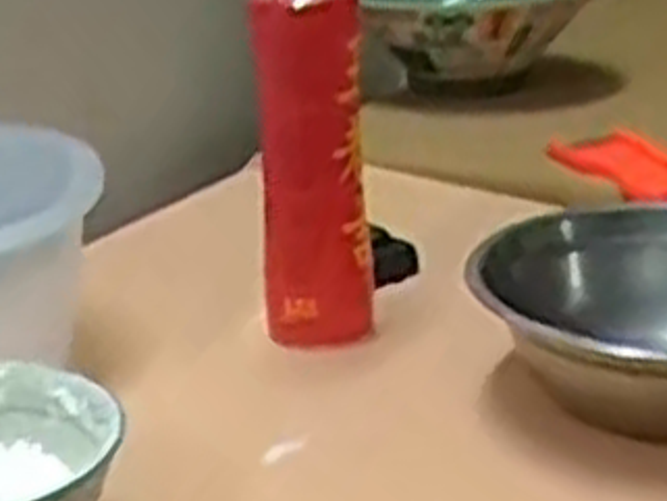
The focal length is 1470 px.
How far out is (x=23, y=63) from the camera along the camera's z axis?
1.32m

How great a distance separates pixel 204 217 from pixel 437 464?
0.27 meters

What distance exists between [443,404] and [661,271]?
15.6 centimetres

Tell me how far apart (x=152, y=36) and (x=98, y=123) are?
12.6 cm

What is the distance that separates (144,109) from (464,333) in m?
0.57

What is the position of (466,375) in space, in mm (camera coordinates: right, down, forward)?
(70, 66, 774)

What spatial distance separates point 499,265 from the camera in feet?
2.63

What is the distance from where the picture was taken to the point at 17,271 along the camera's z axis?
0.79 m

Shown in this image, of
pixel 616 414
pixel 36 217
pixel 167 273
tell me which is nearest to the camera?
pixel 616 414

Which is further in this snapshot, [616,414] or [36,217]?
[36,217]

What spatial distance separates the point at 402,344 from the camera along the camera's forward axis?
825 millimetres

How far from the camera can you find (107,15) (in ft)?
4.08

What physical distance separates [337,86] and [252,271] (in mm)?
129

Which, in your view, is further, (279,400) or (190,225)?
(190,225)

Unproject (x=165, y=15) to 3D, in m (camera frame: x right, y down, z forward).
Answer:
(-0.137, -0.190, 1.203)

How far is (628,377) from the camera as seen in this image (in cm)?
69.2

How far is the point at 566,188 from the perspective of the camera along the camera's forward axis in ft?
3.60

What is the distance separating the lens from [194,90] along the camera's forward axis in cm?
124.0

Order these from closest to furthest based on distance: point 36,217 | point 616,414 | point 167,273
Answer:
point 616,414, point 36,217, point 167,273

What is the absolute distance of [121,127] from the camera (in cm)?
130.7

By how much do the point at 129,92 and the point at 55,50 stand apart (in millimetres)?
78

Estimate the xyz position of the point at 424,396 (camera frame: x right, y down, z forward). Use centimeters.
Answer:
(4.9, 7.7, 78.2)
